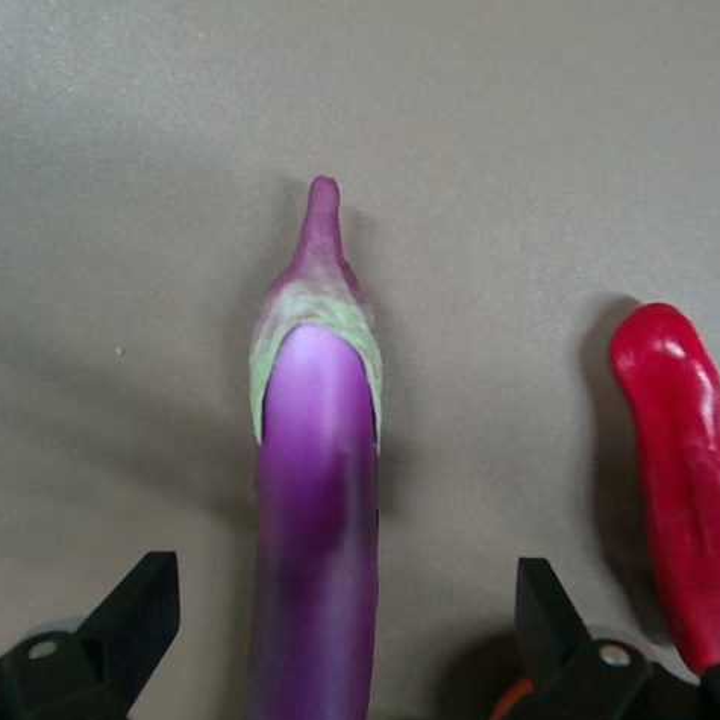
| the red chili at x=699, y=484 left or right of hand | right |
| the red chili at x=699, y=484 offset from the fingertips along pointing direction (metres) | 0.009 |
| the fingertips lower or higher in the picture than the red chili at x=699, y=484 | lower |
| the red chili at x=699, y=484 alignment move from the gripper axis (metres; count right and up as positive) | (0.102, 0.028) |
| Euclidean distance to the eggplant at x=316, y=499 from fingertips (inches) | 1.2 |
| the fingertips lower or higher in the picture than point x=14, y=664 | higher |
